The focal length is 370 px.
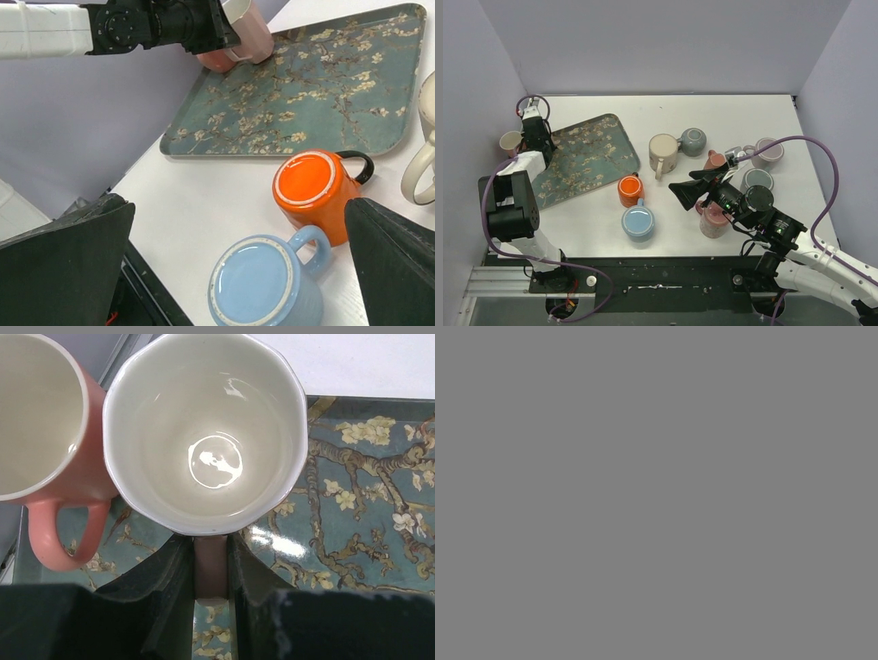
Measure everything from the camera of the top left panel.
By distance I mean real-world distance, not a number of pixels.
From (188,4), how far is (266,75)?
0.212 meters

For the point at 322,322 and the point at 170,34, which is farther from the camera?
the point at 170,34

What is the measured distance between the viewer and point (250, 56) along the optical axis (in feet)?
2.290

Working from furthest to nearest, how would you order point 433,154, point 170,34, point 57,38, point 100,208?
point 170,34 → point 57,38 → point 433,154 → point 100,208

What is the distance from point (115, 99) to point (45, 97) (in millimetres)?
126

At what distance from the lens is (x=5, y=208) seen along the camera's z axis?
424mm

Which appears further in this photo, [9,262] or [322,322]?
[322,322]

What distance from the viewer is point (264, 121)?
0.616 m

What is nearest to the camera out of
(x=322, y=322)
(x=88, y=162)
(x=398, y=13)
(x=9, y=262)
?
(x=9, y=262)

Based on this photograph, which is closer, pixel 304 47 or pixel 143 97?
pixel 304 47

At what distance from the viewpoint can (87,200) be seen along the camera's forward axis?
0.802 metres

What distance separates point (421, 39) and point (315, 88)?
0.546ft

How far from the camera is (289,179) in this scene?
1.351 ft

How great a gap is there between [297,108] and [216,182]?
6.90 inches

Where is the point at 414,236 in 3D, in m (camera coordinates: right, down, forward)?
(0.052, 0.020, 0.095)

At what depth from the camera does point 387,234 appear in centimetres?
10.6

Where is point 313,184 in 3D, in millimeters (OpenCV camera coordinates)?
(102, 23, 389)

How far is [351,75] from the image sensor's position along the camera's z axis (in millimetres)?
567

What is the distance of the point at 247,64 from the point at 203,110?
13.0 cm

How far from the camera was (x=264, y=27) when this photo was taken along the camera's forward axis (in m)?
0.676

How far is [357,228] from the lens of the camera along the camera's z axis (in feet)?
0.435

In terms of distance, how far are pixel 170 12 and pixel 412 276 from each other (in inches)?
19.29

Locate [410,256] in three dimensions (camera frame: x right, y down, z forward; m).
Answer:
(0.049, 0.024, 0.091)
